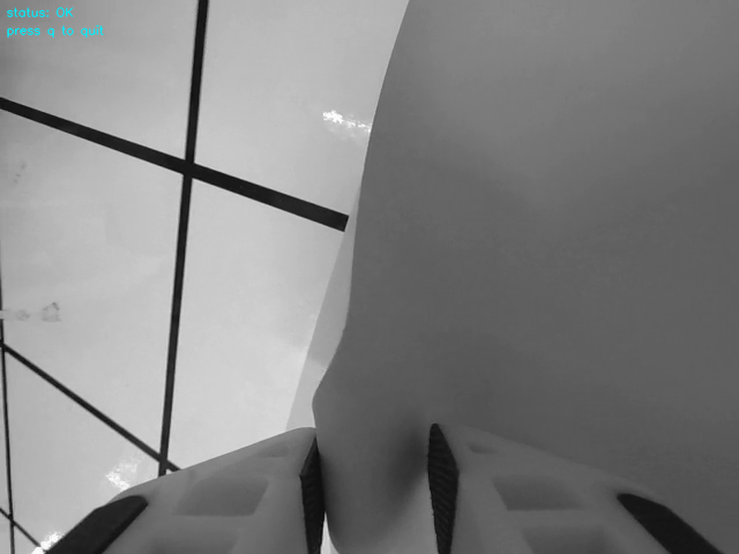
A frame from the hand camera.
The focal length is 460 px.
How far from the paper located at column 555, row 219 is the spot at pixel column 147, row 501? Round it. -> 3 in
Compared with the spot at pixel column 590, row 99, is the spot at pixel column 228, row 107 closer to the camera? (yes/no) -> no
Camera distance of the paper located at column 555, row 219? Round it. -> 3 in
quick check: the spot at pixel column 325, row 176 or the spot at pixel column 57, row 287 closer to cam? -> the spot at pixel column 325, row 176
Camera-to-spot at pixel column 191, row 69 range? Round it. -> 5 in
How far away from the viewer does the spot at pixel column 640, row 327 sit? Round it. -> 3 in
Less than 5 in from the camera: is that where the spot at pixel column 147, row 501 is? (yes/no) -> yes
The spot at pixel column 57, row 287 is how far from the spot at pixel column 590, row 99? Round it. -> 7 in
